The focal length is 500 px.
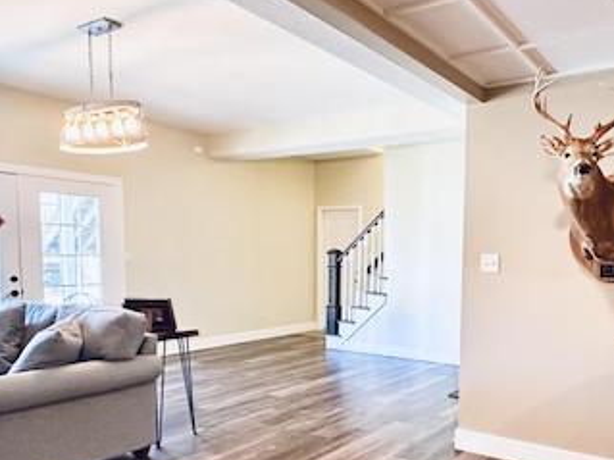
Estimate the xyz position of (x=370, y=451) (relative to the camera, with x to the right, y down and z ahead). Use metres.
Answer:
(0.43, 1.47, 3.16)

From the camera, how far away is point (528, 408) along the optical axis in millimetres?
2798

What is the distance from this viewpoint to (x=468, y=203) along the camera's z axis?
3220 millimetres

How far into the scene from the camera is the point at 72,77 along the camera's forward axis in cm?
522

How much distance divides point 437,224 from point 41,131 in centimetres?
415

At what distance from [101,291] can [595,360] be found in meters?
5.28

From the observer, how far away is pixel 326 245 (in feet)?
28.0

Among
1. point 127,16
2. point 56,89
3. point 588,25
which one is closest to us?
point 588,25

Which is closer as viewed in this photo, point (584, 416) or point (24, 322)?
point (584, 416)

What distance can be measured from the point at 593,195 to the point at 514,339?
1.11 meters

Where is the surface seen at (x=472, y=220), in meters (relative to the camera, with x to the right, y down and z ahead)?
(1.10, -0.06, 3.16)

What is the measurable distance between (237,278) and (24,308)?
3.76 m

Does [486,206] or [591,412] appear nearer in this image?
[591,412]

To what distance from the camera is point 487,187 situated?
3103 millimetres

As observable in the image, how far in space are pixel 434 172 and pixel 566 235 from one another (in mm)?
3374

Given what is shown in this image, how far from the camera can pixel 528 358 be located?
9.28ft

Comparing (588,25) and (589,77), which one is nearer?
(588,25)

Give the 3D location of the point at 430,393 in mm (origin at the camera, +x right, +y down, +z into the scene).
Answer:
(1177, 1558, 4467)

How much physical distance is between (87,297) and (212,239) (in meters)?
1.70

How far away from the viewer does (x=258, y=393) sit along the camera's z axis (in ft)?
15.5

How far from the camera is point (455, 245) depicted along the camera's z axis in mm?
5706

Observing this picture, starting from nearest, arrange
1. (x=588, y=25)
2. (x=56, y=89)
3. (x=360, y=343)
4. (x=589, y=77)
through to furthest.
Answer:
(x=588, y=25) < (x=589, y=77) < (x=56, y=89) < (x=360, y=343)

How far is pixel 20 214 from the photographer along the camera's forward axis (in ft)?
18.6
